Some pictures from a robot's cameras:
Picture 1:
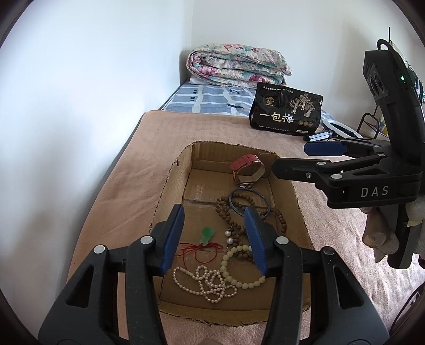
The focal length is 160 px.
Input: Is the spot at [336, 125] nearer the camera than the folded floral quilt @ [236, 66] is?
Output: Yes
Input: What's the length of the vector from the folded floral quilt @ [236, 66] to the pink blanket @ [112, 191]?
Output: 105.1 centimeters
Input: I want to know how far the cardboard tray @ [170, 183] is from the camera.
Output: 21.6 centimeters
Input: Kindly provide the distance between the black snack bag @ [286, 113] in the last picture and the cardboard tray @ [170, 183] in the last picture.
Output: 40.9 centimeters
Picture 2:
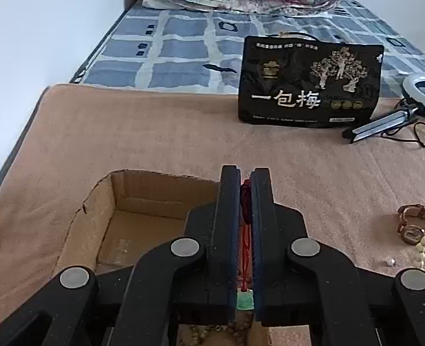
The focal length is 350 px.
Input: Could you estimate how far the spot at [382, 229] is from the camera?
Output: 41.2 centimeters
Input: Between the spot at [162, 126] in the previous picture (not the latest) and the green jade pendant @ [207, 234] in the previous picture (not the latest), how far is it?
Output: 35.0 centimeters
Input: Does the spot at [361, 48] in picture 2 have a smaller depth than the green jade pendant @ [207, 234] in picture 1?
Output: No
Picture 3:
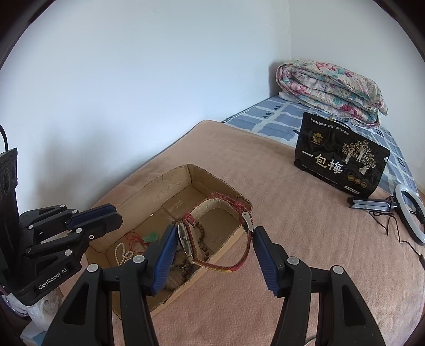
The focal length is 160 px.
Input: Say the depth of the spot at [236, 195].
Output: 26.0 centimeters
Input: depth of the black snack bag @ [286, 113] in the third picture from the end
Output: 44.8 centimeters
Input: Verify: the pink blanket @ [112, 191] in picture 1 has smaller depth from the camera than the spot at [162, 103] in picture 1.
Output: Yes
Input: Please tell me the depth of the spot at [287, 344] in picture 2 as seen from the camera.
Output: 30.5 centimeters
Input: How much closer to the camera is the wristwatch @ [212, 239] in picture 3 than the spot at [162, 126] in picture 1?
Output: 18.7 centimeters
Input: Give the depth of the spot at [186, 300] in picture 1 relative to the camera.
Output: 14.1 centimeters
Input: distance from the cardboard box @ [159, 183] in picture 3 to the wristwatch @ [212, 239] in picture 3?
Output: 14.4 centimeters
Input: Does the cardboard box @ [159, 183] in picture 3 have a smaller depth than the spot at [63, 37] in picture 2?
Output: Yes
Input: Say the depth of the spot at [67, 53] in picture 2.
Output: 67.2 centimeters
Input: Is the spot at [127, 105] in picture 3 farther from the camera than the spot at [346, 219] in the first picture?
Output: Yes
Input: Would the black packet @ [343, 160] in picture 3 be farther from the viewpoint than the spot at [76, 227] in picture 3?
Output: Yes
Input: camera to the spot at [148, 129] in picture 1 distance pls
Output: 42.9 centimeters
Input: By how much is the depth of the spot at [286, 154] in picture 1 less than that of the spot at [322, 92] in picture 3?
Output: 28.7 centimeters
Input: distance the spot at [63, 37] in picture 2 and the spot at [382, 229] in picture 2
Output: 65.4 centimeters
